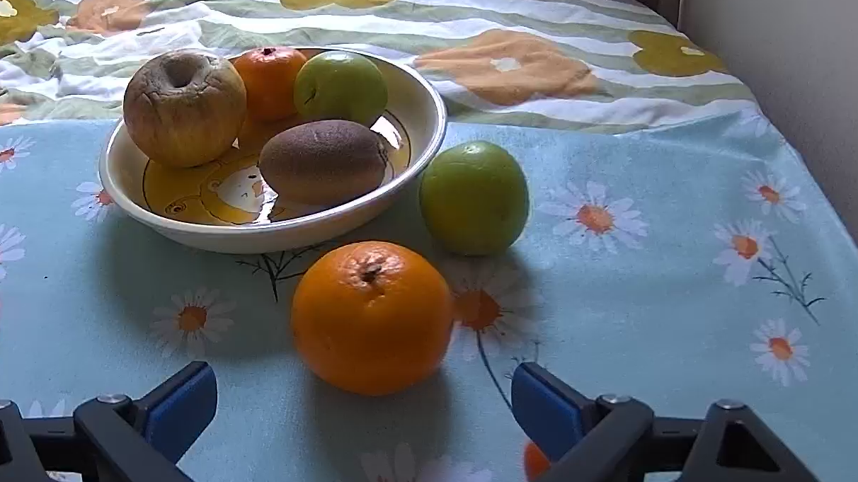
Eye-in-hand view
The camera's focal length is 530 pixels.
So that the arms' paths don't cross, which object should the right-hand arm in the image handle, the kiwi or the green apple?
the green apple
Suppose a detector swapped the horizontal pixel positions of the green apple and the kiwi, with x growing rightward. Would the x-value it gives the green apple be too large or too small?
too small
